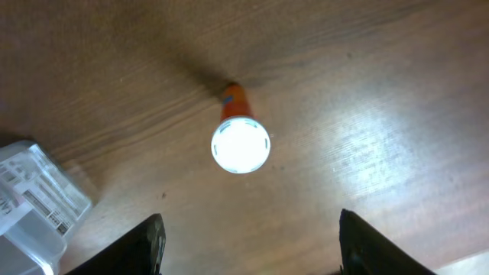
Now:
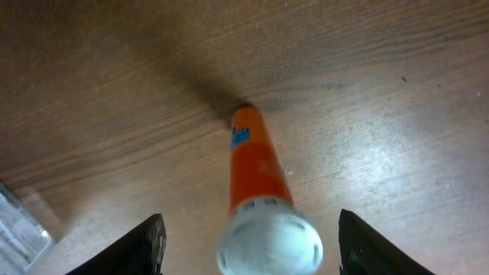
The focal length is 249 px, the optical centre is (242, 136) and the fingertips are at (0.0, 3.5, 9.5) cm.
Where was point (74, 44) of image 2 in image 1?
[104, 47]
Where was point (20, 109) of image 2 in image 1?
[65, 99]
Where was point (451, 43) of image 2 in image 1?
[381, 26]
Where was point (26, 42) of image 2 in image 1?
[70, 48]
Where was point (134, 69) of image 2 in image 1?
[148, 63]
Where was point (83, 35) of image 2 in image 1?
[111, 40]
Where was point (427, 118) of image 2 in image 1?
[373, 84]
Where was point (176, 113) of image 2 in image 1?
[181, 94]
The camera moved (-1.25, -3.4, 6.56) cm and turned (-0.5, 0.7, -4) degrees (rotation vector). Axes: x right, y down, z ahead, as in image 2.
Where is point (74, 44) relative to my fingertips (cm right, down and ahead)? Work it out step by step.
Match in image 1: (104, 47)
Lens distortion: small
Without the rotation = (104, 47) rotated by (0.5, -0.7, 4) degrees = (106, 34)
Disparity in x = 106 - 74 = 32 px
Pixels from centre = 106 - 242 = -136 px
Depth = (focal length * move right - pixels from centre * move ahead) / disparity = (249 * (-1.25) - (-136) * 6.56) / 32 = (-311.25 - (-892.16)) / 32 = 580.91 / 32 = 18.2 cm
Right of the camera = (x - centre x) * depth / focal length = (74 - 242) * 18.2 / 249 = -12.3 cm
Down from the camera = (y - centre y) * depth / focal length = (44 - 136) * 18.2 / 249 = -6.7 cm
From the fingertips = (right, down, depth) - fingertips = (-12.3, -6.7, 18.2) - (0.0, 3.5, 9.5) = (-12.3, -10.2, 8.7) cm
Between the fingers? no
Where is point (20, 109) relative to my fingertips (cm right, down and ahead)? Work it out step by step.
Match in image 1: (65, 99)
Lens distortion: small
Without the rotation = (65, 99) rotated by (0.5, -0.7, 4) degrees = (63, 84)
Disparity in x = 63 - 20 = 43 px
Pixels from centre = 63 - 242 = -179 px
Depth = (focal length * move right - pixels from centre * move ahead) / disparity = (249 * (-1.25) - (-179) * 6.56) / 43 = (-311.25 - (-1174.24)) / 43 = 862.99 / 43 = 20.1 cm
Right of the camera: about -18.2 cm
Down from the camera: about -2.2 cm
From the fingertips = (right, down, depth) - fingertips = (-18.2, -2.2, 20.1) - (0.0, 3.5, 9.5) = (-18.2, -5.7, 10.6) cm
Between the fingers? no
